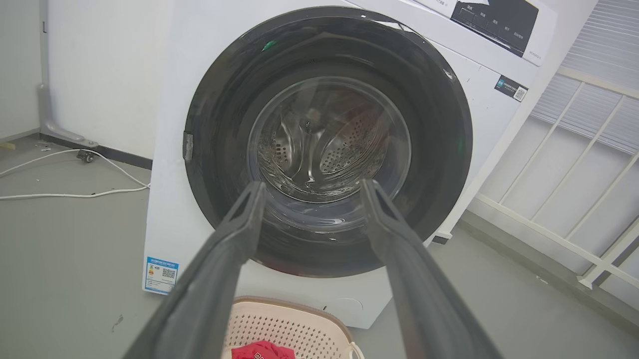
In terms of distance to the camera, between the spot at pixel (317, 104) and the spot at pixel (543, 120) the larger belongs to the spot at pixel (543, 120).
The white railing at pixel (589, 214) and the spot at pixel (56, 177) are 277.9 cm apart.
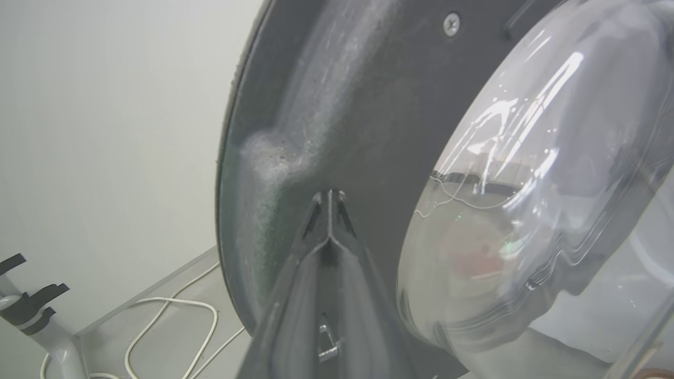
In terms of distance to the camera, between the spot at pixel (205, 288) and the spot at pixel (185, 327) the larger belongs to the spot at pixel (205, 288).
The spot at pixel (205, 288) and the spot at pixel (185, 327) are 12.7 cm apart.
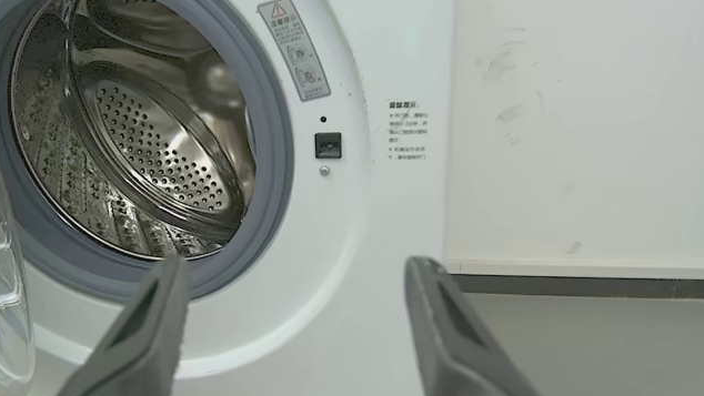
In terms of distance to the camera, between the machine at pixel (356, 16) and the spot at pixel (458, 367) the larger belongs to the machine at pixel (356, 16).
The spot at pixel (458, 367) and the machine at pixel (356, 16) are 37.2 cm apart.
